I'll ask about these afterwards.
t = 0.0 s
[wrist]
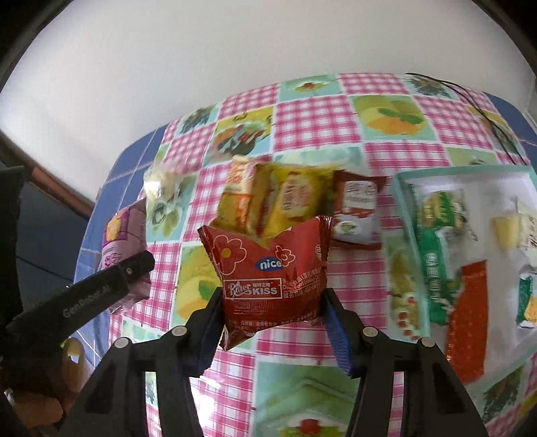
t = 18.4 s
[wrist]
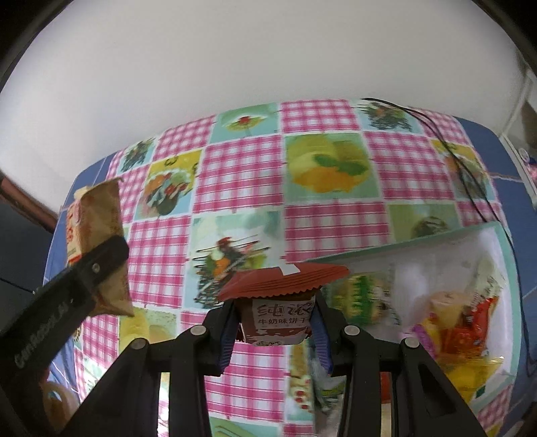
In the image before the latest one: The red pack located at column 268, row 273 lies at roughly 0.091 m from the camera.
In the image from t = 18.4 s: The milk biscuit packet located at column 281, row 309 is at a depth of 0.094 m.
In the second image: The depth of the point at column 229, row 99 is 0.310 m.
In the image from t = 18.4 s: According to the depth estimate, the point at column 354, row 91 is 0.281 m from the camera.
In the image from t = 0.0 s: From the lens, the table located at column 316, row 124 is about 0.263 m away.
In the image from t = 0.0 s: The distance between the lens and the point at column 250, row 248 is 0.095 m.
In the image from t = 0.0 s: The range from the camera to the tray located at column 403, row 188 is 0.173 m.
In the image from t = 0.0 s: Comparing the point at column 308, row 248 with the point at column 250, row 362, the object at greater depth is the point at column 250, row 362.
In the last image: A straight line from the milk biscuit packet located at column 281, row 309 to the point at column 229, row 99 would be 0.366 m long.
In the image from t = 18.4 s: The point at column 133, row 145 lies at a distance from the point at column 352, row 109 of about 0.464 m.
